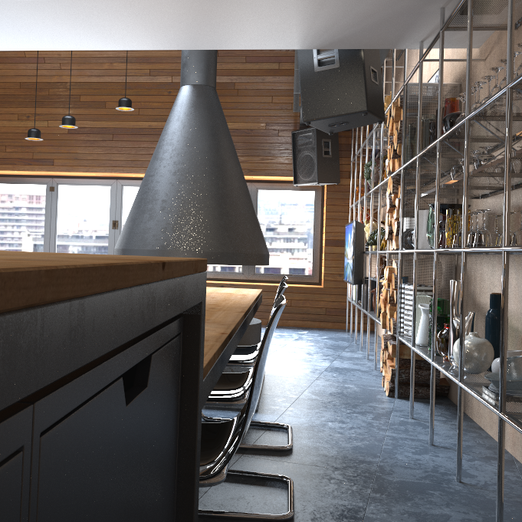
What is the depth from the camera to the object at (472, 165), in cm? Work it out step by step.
Edge pixels: (471, 152), (471, 175)
Real size across the view ≈ 11.2 cm
Size in pixels = 175 - 152 = 23 px
Focal length ≈ 680 px
Distance from the camera = focal length · real size / size in pixels = 680 · 11.2 / 23 = 331.1 cm
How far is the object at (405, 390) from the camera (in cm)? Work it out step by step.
Edge pixels: (385, 390), (429, 392)
Real size across the view ≈ 30.4 cm
Size in pixels = √((429 - 385)² + (392 - 390)²) = 44 px
Distance from the camera = focal length · real size / size in pixels = 680 · 30.4 / 44 = 469.8 cm
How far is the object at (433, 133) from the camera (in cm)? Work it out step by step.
Edge pixels: (432, 119), (432, 143)
Real size across the view ≈ 14.3 cm
Size in pixels = 143 - 119 = 24 px
Distance from the camera = focal length · real size / size in pixels = 680 · 14.3 / 24 = 405.2 cm
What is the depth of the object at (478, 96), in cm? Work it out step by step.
Edge pixels: (477, 80), (475, 110)
Real size across the view ≈ 13.5 cm
Size in pixels = √((477 - 475)² + (110 - 80)²) = 30 px
Distance from the camera = focal length · real size / size in pixels = 680 · 13.5 / 30 = 306.0 cm
